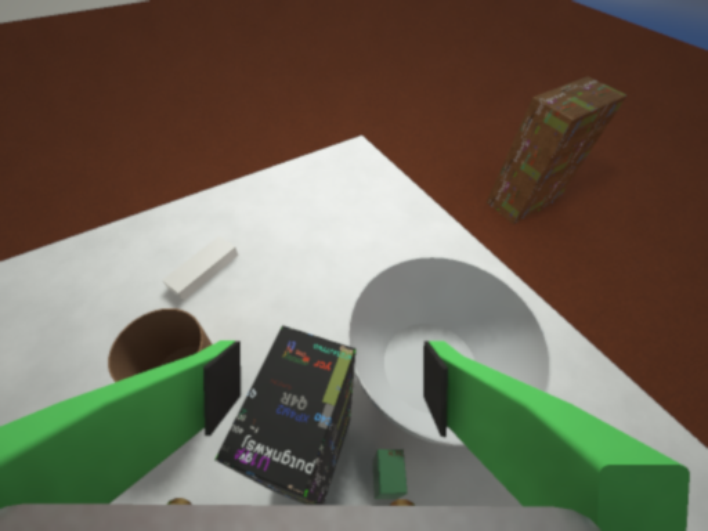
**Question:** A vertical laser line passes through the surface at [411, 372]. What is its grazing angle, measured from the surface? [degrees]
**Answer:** 90°

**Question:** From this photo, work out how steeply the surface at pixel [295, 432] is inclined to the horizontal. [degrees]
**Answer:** 0°

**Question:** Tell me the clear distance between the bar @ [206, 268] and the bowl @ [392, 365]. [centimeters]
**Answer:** 17 cm

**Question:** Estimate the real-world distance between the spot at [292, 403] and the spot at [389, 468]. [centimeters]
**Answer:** 12 cm

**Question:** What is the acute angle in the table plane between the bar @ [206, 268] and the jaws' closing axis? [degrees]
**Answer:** 55°

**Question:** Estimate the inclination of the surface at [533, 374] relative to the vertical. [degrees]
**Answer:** 16°

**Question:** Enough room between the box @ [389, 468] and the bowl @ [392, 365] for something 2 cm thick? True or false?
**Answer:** false

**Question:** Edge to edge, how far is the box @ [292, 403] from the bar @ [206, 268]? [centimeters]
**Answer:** 17 cm

